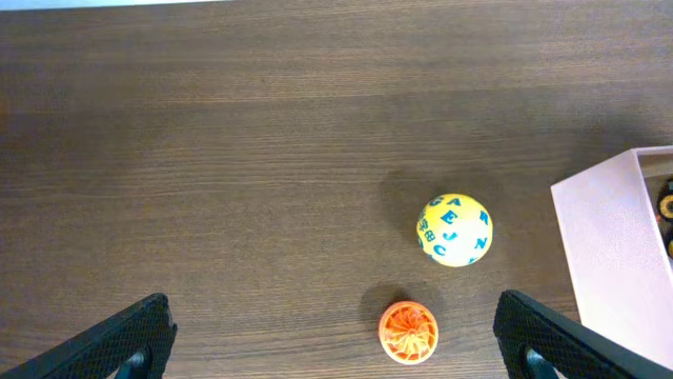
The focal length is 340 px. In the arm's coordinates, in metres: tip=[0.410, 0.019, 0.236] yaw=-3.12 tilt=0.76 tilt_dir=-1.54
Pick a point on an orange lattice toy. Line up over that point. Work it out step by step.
Orange lattice toy: pixel (407, 324)
Spot straight below the gripper: (340, 301)
Offset right in the picture ~ 0.060 m
Offset up in the picture ~ -0.019 m
Picture right, in the arm's axes = (cos(yaw), sin(yaw)) = (cos(-3.12), sin(-3.12)) = (-1.000, -0.022)
Picture up, in the arm's axes = (-sin(yaw), cos(yaw)) = (0.022, -1.000)
Move = offset right * picture right + offset up * picture up = 0.060 * (-1.000, -0.022) + (-0.019) * (0.022, -1.000) = (-0.060, 0.018) m
Goal = tip + move = (0.410, 0.019) + (-0.060, 0.018) = (0.350, 0.037) m
Distance to move = sqrt((-0.060)**2 + 0.018**2) = 0.063 m
Lined up already (within 0.02 m)? 0.063 >= 0.02, so no
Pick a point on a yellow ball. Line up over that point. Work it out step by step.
Yellow ball: pixel (454, 225)
Spot straight below the gripper: (340, 301)
Offset right in the picture ~ 0.096 m
Offset up in the picture ~ 0.062 m
Picture right, in the arm's axes = (cos(yaw), sin(yaw)) = (cos(-3.12), sin(-3.12)) = (-1.000, -0.022)
Picture up, in the arm's axes = (-sin(yaw), cos(yaw)) = (0.022, -1.000)
Move = offset right * picture right + offset up * picture up = 0.096 * (-1.000, -0.022) + 0.062 * (0.022, -1.000) = (-0.095, -0.064) m
Goal = tip + move = (0.410, 0.019) + (-0.095, -0.064) = (0.315, -0.045) m
Distance to move = sqrt((-0.095)**2 + (-0.064)**2) = 0.115 m
Lined up already (within 0.02 m)? 0.115 >= 0.02, so no
